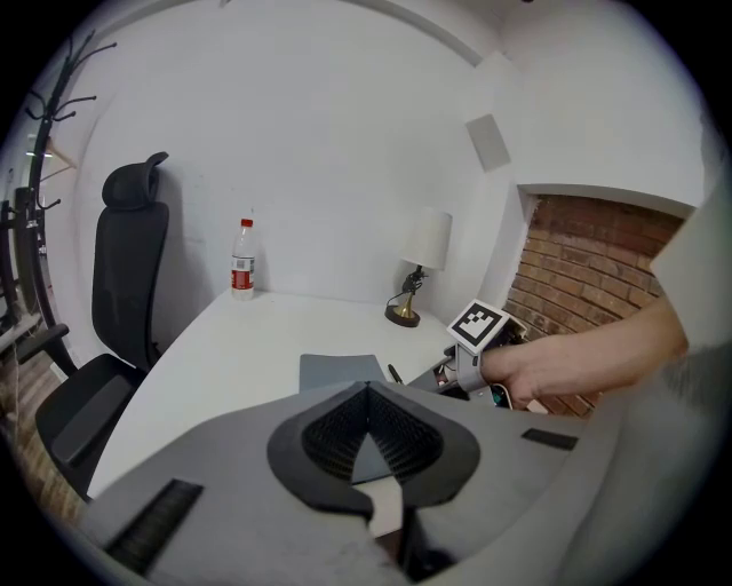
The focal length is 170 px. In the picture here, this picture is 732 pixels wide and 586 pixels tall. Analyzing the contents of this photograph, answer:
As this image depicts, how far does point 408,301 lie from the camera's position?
1.964 ft

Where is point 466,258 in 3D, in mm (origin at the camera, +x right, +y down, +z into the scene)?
(443, -159, 708)

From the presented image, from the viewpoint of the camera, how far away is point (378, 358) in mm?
374

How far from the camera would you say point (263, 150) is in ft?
1.293

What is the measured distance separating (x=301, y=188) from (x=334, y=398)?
22.97 inches

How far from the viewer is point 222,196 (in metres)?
0.406

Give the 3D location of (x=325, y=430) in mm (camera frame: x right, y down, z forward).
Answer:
(-18, 58, 61)

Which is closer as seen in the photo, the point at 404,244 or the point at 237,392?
the point at 237,392

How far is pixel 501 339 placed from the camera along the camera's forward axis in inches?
7.46

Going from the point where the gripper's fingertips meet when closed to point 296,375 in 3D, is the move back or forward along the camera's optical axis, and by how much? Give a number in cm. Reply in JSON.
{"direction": "forward", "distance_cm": 16.0}

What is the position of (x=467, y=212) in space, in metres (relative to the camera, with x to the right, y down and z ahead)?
(0.441, -0.360, 0.663)

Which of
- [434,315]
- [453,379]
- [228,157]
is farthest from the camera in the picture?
[434,315]

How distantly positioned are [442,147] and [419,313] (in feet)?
2.295

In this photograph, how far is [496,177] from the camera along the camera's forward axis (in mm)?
559

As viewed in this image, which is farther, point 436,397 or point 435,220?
point 435,220

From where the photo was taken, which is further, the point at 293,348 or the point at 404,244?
the point at 404,244

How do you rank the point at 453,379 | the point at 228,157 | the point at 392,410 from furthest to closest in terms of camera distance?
the point at 228,157 → the point at 453,379 → the point at 392,410

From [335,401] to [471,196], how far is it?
0.887 metres

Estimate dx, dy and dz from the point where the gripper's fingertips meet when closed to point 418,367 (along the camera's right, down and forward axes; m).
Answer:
(0.109, 0.119, 0.263)

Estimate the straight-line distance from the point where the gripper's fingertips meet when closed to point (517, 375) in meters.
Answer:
0.163

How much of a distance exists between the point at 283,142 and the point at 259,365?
0.615 meters

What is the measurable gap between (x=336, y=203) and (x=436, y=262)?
368 mm

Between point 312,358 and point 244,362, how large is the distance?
0.125m

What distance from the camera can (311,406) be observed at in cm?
6.6

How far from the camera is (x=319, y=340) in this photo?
385mm

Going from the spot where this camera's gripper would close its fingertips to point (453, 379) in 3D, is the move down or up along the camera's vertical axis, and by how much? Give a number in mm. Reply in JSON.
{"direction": "down", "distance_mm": 59}

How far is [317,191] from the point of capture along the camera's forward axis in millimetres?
492
